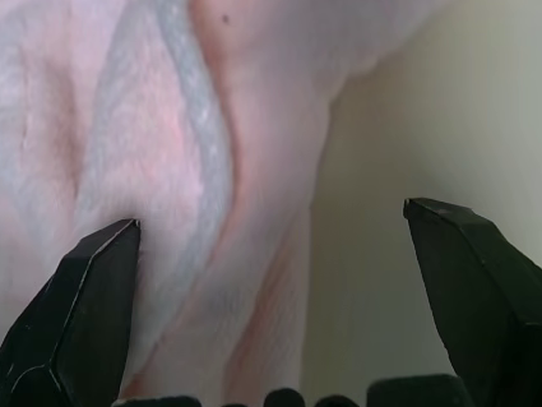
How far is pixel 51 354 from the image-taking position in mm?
73

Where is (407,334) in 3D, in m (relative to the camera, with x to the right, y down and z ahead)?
(0.035, 0.034, 0.137)

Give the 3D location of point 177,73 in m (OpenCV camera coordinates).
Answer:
(-0.025, -0.036, 0.134)

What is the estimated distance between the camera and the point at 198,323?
4.93 inches

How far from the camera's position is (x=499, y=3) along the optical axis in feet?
0.524

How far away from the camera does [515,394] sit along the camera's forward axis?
0.278 ft

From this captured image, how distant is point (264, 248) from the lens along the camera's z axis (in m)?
0.128

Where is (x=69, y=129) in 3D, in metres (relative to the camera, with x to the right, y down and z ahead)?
(-0.057, -0.021, 0.136)

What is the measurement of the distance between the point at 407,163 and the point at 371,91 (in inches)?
0.91

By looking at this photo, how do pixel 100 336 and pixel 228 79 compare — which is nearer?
pixel 100 336

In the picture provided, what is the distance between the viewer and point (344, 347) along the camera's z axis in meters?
0.134

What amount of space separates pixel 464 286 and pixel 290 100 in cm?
6.6

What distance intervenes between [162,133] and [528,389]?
9.7 cm

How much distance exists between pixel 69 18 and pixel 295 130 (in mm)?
75

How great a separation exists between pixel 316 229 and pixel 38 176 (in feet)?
0.255

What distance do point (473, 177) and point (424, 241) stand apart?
3.9 centimetres

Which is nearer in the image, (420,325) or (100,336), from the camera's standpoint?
(100,336)

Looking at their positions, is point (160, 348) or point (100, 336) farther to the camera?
point (160, 348)

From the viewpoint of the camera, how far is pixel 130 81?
0.136m

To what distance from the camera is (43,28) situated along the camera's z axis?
0.458 feet

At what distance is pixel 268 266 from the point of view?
0.421 feet
